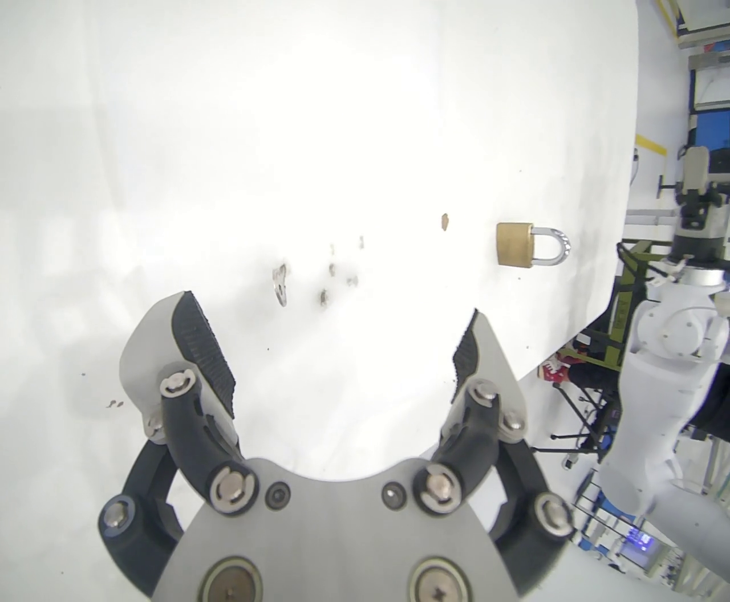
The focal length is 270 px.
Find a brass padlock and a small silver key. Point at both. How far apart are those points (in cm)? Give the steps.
Brass padlock: pixel (527, 245), depth ≈ 25.8 cm
Small silver key: pixel (280, 283), depth ≈ 16.3 cm
Gap in the image plane ≈ 21.9 cm
Depth gap = 25.8 - 16.3 = 9.5 cm
Total distance = sqrt(gap in the image plane^2 + depth gap^2) = sqrt(21.9^2 + 9.5^2) = 23.9 cm
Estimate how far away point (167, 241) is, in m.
0.129
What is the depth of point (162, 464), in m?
0.079
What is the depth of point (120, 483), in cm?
14.1
